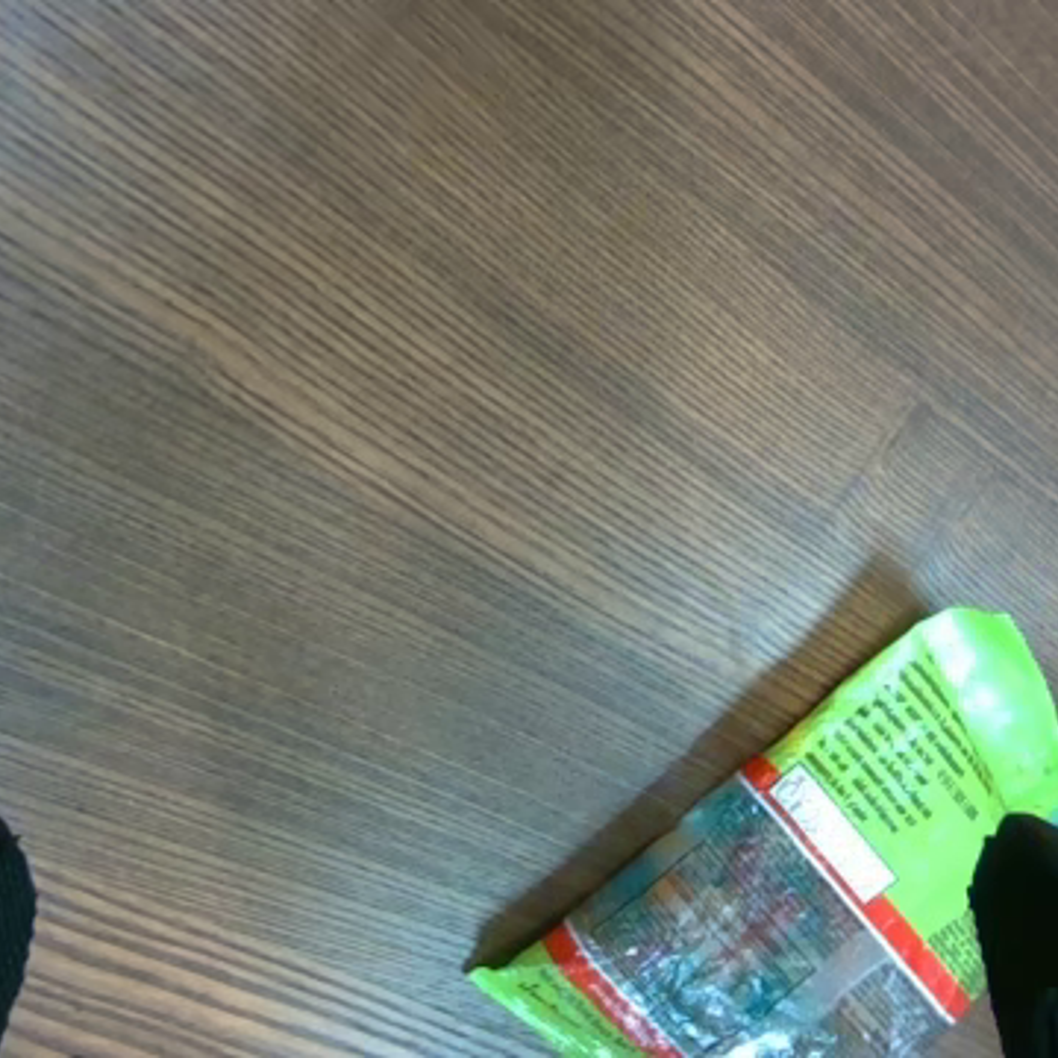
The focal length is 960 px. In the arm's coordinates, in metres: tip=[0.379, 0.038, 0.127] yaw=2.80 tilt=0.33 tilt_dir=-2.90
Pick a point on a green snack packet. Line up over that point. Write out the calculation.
Green snack packet: pixel (777, 938)
Going straight down, the gripper lands at: (344, 515)
Error right in the picture ≈ 0.115 m
Error up in the picture ≈ -0.128 m
Picture right, in the arm's axes = (cos(yaw), sin(yaw)) = (cos(2.80), sin(2.80)) = (-0.942, 0.335)
Picture up, in the arm's axes = (-sin(yaw), cos(yaw)) = (-0.335, -0.942)
Move = error right × picture right + error up × picture up = 0.115 × (-0.942, 0.335) + (-0.128) × (-0.335, -0.942) = (-0.065, 0.159) m
Goal = tip + move = (0.379, 0.038) + (-0.065, 0.159) = (0.314, 0.197) m
Length of the move = √((-0.065)² + 0.159²) = 0.172 m
Lined up already (within 0.02 m)? 0.172 ≥ 0.02, so no
